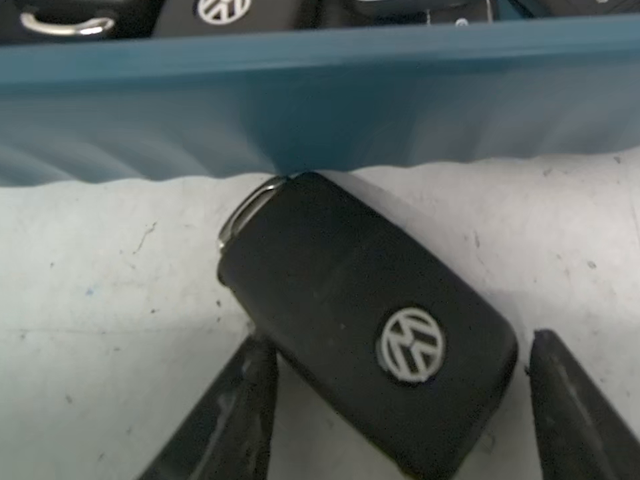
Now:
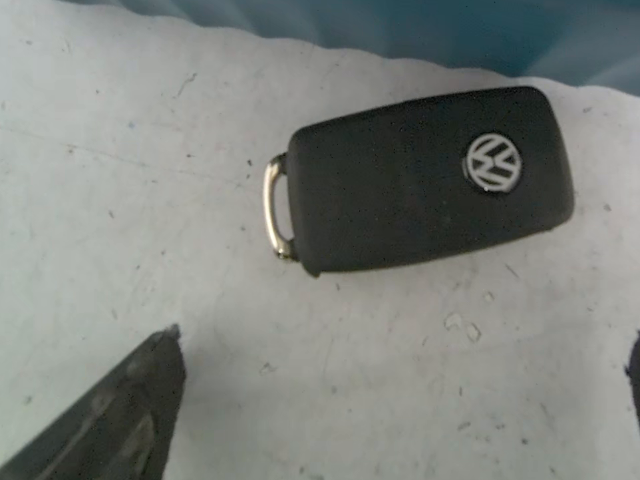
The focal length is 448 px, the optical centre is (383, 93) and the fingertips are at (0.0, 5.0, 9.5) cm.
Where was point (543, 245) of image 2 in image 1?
[538, 320]
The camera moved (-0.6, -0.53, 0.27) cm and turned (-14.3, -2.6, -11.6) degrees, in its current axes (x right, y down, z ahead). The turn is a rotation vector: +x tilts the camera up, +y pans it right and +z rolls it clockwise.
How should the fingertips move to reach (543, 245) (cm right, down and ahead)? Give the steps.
In image 1: (538, 320)
Lens distortion: small, but non-square pixels can throw off triangulation
Depth by eye ≈ 10.2 cm
Right of the camera ≈ 3.6 cm
Down from the camera ≈ 3.2 cm
Offset = (right, down, depth) - fingertips = (3.6, 3.2, 10.2) - (0.0, 5.0, 9.5) = (3.6, -1.8, 0.7) cm
Between the fingers? maybe
